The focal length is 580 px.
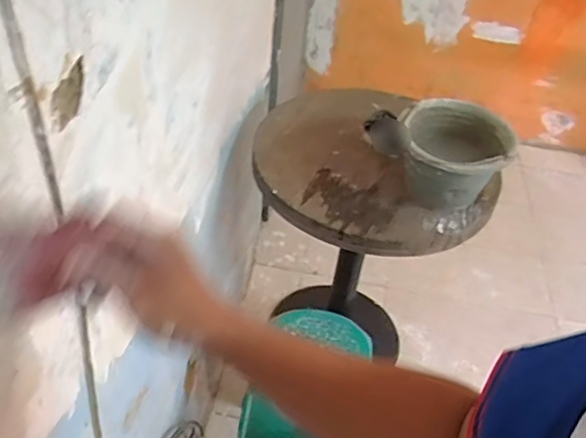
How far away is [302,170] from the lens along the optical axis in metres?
1.545

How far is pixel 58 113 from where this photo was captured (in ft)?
1.807

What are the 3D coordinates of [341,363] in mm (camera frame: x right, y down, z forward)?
(39, 118, 473)

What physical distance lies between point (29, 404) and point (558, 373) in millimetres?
521

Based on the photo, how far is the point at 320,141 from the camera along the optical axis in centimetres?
161.6

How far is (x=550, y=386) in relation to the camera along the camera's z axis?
39.2 centimetres

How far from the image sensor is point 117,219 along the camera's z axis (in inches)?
17.14

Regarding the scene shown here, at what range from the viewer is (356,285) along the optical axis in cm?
209.2

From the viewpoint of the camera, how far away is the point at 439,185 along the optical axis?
1.229 m

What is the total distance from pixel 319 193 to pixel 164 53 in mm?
565

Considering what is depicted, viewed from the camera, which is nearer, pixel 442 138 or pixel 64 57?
pixel 64 57

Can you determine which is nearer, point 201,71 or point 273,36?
point 201,71

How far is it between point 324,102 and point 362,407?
1260 millimetres

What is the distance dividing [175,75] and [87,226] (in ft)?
1.737

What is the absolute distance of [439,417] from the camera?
0.456m

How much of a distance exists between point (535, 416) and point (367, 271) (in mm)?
1722

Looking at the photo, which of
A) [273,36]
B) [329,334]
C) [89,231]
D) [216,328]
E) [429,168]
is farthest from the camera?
[273,36]

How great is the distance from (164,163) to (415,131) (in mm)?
626

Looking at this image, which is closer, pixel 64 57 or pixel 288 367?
pixel 288 367

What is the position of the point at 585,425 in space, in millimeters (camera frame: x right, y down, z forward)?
(130, 92, 259)

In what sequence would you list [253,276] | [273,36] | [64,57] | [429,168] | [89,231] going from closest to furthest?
1. [89,231]
2. [64,57]
3. [429,168]
4. [273,36]
5. [253,276]

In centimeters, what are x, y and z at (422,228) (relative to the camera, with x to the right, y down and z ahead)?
(27.2, 2.0, 123.3)

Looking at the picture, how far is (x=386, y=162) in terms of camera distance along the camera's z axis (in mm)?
1458
